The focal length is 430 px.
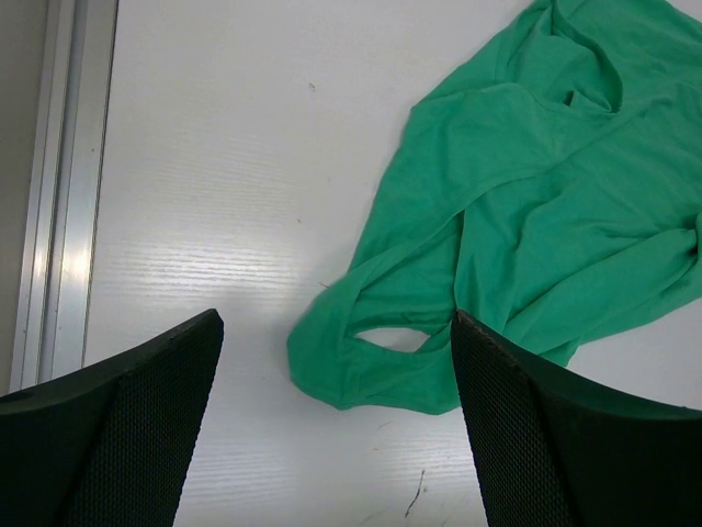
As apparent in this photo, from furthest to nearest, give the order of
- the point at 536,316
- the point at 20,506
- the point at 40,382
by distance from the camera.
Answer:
the point at 536,316 > the point at 40,382 > the point at 20,506

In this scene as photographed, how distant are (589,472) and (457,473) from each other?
35.6cm

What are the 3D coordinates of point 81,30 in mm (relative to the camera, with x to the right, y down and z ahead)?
(-205, -180, 324)

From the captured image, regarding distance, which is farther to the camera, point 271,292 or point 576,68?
point 576,68

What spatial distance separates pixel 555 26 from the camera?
0.422 meters

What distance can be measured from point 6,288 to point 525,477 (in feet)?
1.157

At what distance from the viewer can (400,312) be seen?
0.363 metres

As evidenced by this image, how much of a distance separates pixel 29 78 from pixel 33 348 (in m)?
0.197

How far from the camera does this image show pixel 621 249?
0.422m

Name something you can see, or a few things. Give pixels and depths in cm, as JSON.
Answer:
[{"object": "looped sleeve", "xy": [374, 351], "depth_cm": 36.0}, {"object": "metal rail", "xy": [48, 187], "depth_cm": 31.1}]

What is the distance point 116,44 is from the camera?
0.328 meters

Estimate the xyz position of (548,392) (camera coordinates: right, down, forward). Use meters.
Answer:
(0.036, 0.023, 0.079)

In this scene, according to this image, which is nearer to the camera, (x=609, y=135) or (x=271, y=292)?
(x=271, y=292)

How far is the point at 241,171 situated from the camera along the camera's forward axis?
0.345 metres

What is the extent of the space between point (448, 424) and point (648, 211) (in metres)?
0.307

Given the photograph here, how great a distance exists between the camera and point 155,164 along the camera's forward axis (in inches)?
12.96

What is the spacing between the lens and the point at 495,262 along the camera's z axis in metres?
0.388

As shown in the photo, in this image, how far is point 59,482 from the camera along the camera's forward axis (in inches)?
2.69
